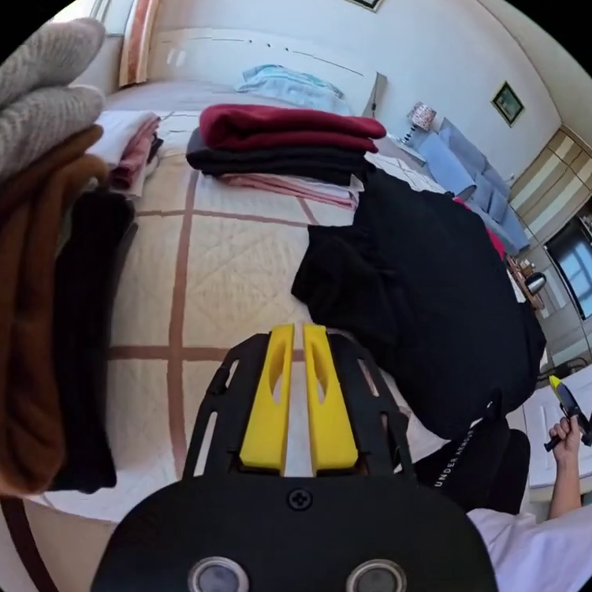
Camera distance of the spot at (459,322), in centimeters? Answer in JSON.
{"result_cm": 33.0}
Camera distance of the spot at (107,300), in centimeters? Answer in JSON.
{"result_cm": 17.1}
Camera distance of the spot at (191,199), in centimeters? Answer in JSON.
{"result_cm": 29.6}
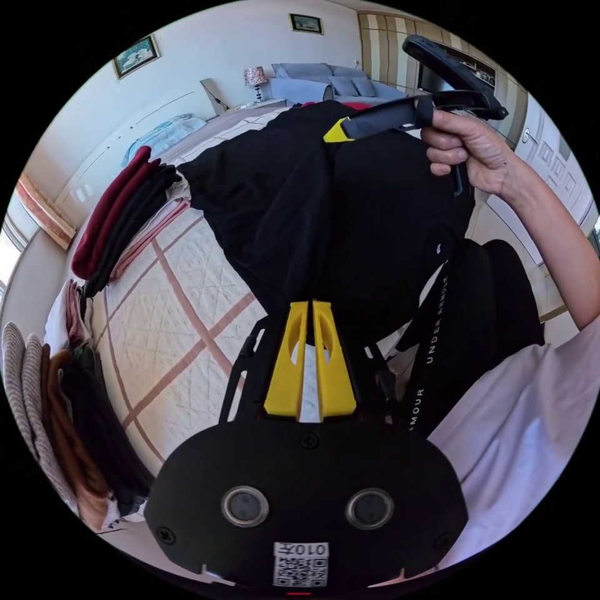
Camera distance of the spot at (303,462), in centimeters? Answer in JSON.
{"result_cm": 4.0}
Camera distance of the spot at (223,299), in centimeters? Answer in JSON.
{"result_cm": 20.1}
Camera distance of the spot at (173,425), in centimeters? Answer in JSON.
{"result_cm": 15.2}
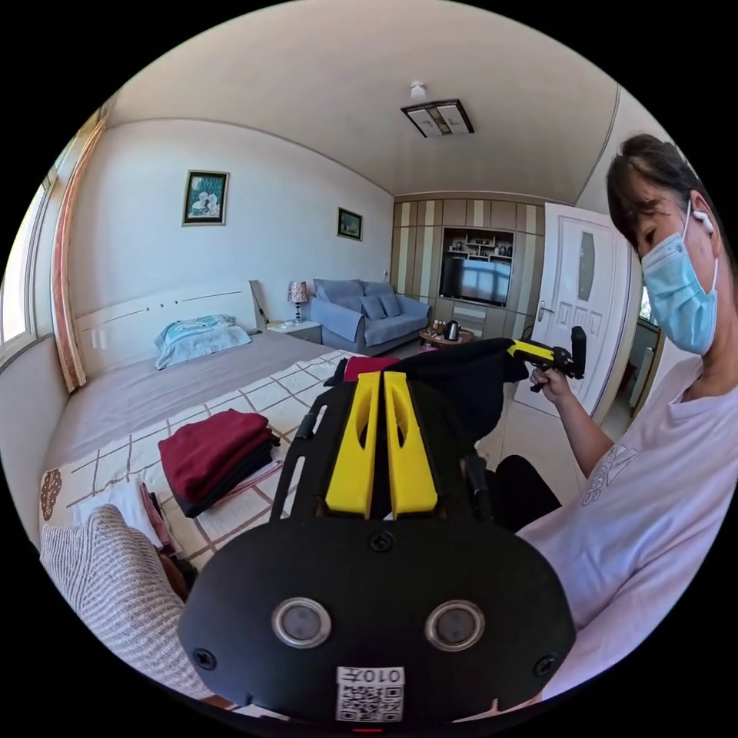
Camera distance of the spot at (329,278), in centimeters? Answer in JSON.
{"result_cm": 296.3}
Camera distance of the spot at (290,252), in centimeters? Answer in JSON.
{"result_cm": 232.6}
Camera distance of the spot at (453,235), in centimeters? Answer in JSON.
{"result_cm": 338.4}
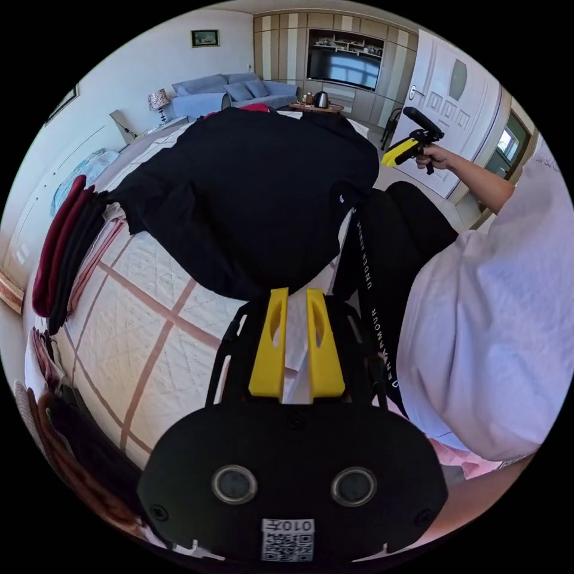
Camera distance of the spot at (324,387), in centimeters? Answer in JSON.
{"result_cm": 6.3}
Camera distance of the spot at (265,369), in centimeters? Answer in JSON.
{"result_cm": 7.0}
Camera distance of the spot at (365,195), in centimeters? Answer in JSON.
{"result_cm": 40.1}
